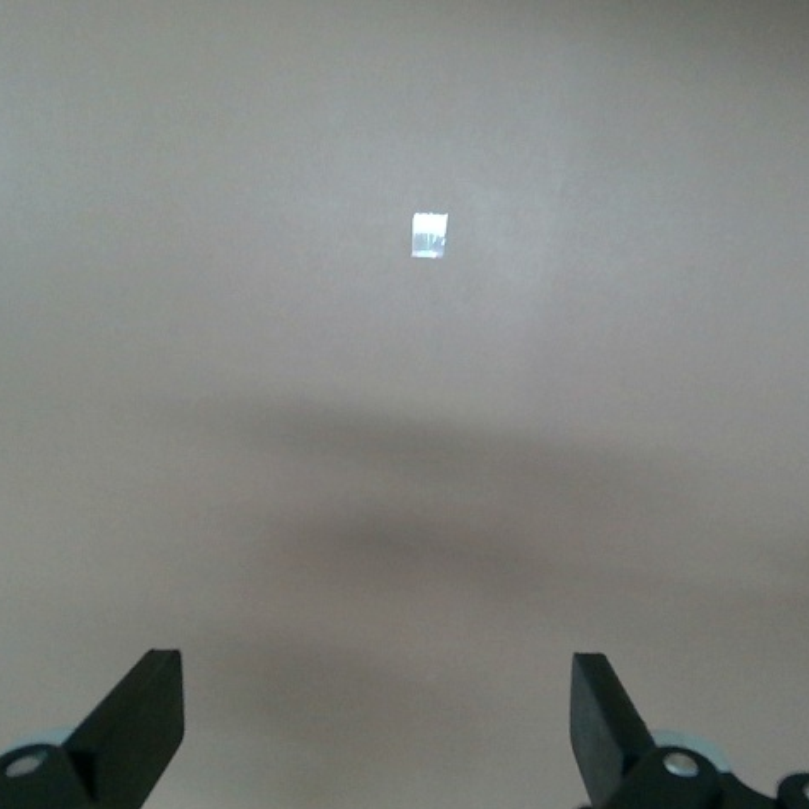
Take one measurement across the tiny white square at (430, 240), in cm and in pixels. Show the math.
Actual span ~ 3.1 cm
Edges: (430, 213), (430, 258)
Apparent span = 258 - 213 = 45 px
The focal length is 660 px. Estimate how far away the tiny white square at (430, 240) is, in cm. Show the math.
Distance from the camera = focal length * actual span / apparent span = 660 * 3.1 / 45 = 45.5 cm
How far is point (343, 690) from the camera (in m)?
0.556
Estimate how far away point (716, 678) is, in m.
0.535
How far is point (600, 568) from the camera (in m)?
0.522
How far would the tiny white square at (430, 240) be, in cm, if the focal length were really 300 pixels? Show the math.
Distance from the camera = focal length * actual span / apparent span = 300 * 3.1 / 45 = 20.7 cm
